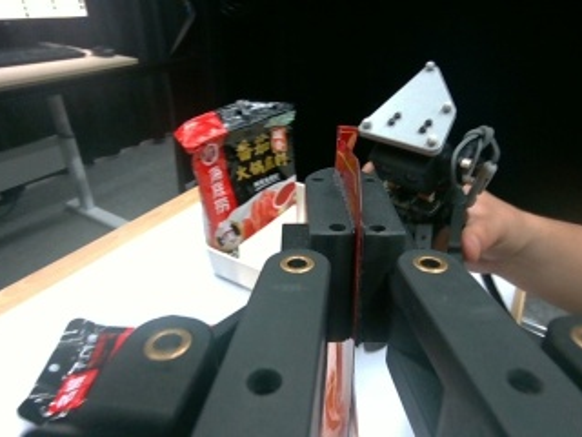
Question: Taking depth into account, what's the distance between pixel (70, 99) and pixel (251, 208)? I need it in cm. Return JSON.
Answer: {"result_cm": 215.8}

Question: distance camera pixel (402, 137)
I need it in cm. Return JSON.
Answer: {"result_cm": 24.6}

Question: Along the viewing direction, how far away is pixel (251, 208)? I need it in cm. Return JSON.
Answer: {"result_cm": 50.5}

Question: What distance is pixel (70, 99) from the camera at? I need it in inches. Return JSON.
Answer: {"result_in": 87.2}

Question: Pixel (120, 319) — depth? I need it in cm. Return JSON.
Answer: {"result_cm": 46.2}

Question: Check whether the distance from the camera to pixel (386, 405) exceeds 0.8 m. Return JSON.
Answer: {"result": false}

